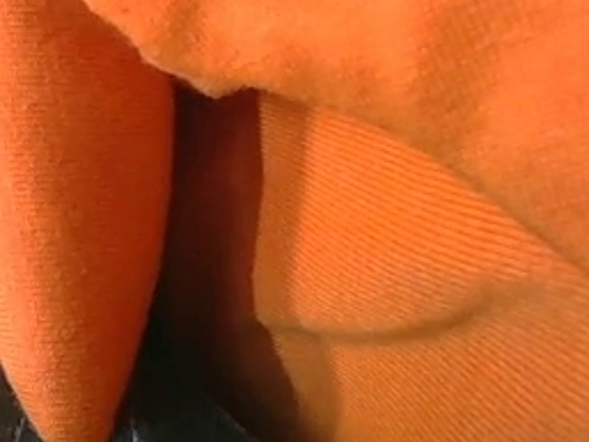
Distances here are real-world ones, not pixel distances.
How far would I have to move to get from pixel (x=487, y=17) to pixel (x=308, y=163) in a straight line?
0.034 m
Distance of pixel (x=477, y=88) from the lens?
0.074 m
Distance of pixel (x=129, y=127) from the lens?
0.093 m
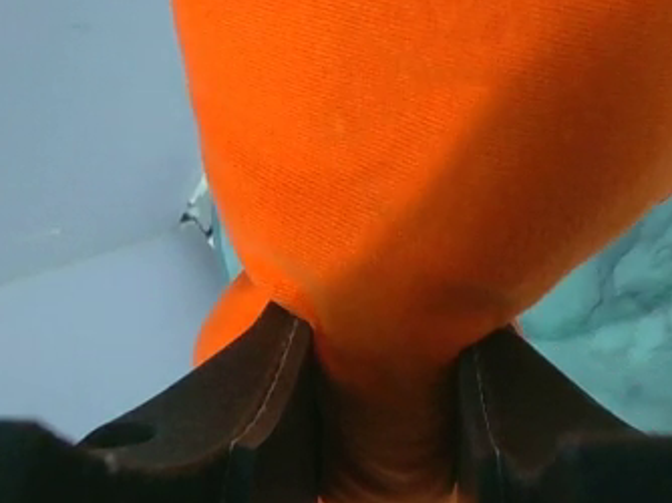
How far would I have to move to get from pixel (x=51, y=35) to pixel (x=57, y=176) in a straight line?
0.121 m
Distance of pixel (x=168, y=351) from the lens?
0.576 m
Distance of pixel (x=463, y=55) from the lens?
0.082 m
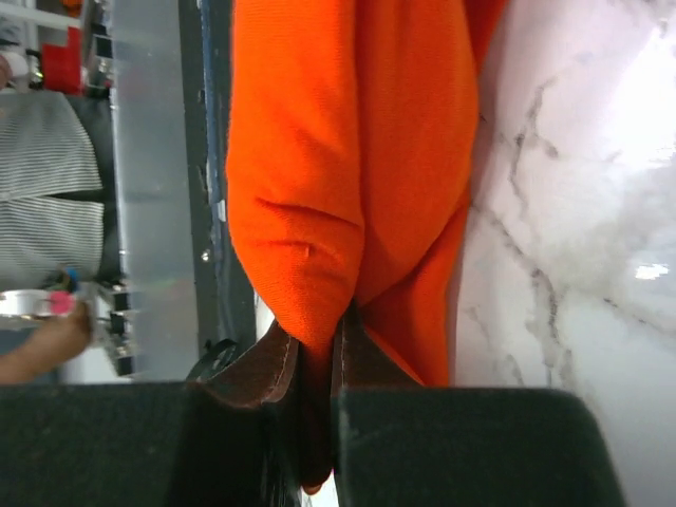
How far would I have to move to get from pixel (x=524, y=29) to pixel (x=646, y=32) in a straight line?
0.031 m
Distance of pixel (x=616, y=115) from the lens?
0.095 m
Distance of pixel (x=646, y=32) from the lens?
0.089 m
